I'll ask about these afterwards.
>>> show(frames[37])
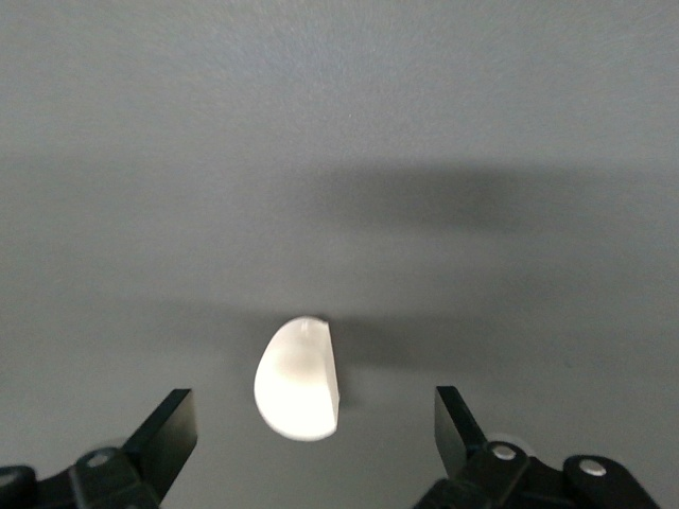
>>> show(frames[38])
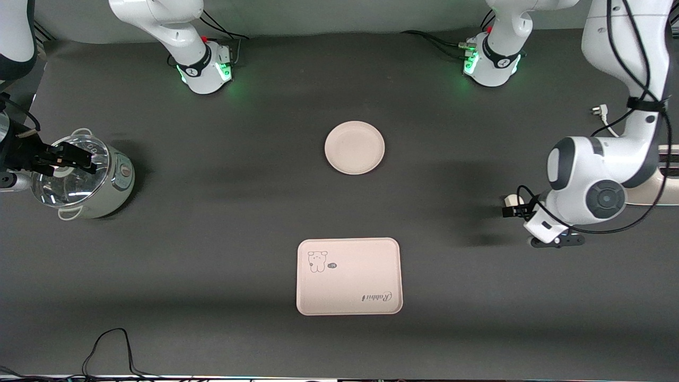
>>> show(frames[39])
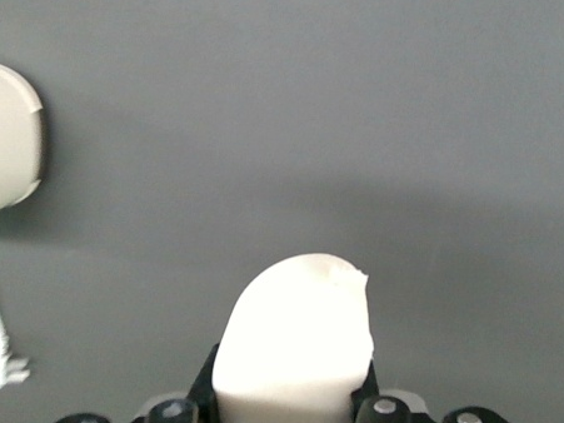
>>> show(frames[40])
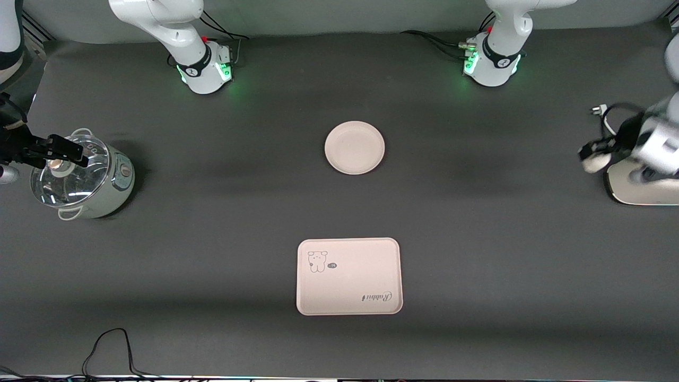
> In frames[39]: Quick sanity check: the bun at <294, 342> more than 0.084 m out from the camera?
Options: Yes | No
Yes
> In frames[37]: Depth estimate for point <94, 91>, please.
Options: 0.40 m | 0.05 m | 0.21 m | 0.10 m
0.21 m
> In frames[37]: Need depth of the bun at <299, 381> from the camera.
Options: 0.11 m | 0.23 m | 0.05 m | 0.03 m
0.23 m
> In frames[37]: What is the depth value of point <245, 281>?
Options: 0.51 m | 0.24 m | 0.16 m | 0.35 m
0.24 m
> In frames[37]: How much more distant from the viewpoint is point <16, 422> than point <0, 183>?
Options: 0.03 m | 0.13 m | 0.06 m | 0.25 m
0.06 m
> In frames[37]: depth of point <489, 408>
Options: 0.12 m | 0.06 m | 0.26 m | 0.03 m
0.26 m
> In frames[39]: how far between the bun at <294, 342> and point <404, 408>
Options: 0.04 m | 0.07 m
0.04 m
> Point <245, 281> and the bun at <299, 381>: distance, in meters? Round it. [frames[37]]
0.06 m
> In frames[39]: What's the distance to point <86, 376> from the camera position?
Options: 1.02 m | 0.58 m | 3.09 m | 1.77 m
0.58 m
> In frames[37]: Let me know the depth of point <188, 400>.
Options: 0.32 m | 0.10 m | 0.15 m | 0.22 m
0.15 m
